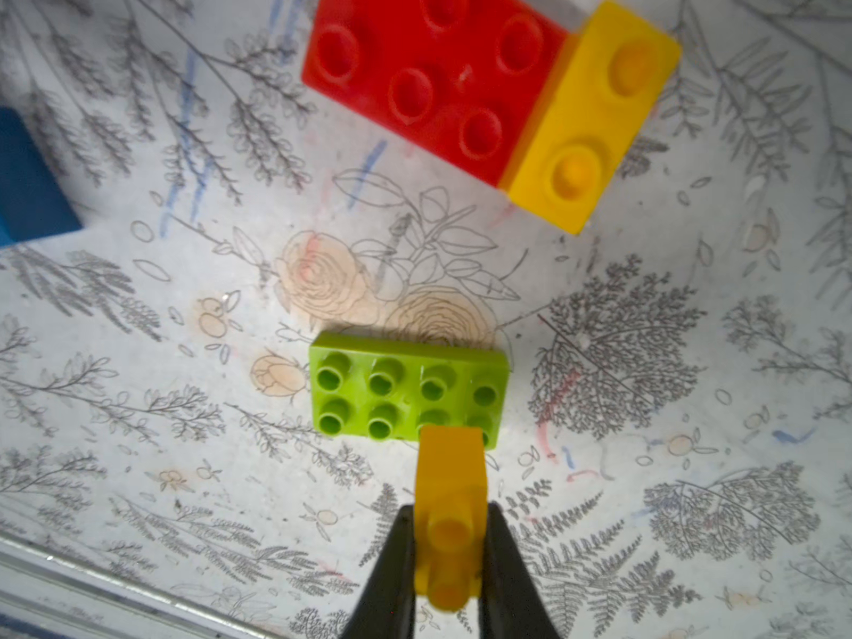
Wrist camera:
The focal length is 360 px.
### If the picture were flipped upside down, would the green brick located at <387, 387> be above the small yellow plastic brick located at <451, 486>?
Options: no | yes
no

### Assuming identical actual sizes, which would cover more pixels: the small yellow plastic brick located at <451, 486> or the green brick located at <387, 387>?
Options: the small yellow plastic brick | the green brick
the small yellow plastic brick

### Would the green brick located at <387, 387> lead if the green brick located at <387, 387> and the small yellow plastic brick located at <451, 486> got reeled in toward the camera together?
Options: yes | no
no

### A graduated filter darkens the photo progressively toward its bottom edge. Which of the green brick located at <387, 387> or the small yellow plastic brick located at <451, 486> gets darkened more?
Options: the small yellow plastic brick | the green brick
the small yellow plastic brick

